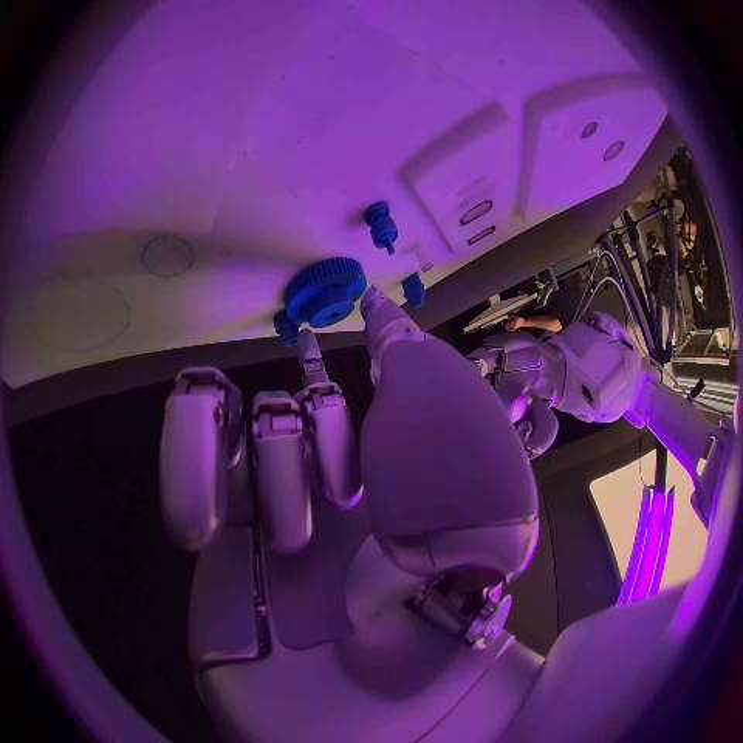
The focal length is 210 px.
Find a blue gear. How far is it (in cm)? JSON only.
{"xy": [325, 293], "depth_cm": 13.0}
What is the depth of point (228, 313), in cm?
11.8
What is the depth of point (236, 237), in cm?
7.3
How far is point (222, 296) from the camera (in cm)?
10.1
